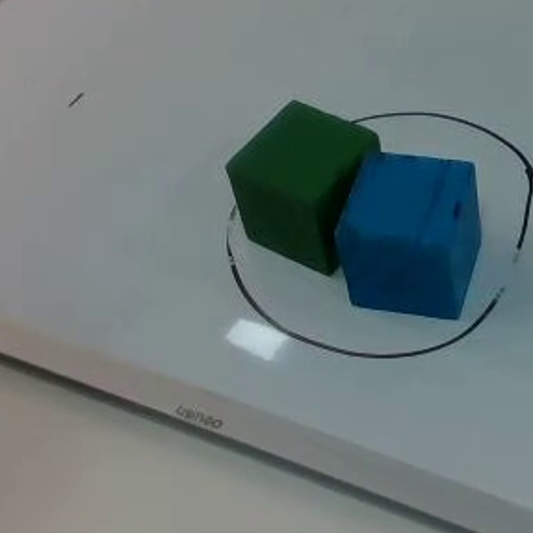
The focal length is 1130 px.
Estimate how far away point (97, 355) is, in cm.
49.5
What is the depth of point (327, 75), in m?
0.611
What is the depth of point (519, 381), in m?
0.468
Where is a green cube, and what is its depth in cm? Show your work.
Location: (298, 184)
Edges: (269, 248), (323, 112)
Apparent span = sqrt((323 - 269)**2 + (248 - 112)**2) = 146 px
Real span ~ 6.6 cm
Depth = focal length * real span / apparent span = 1130 * 6.6 / 146 = 51.1 cm
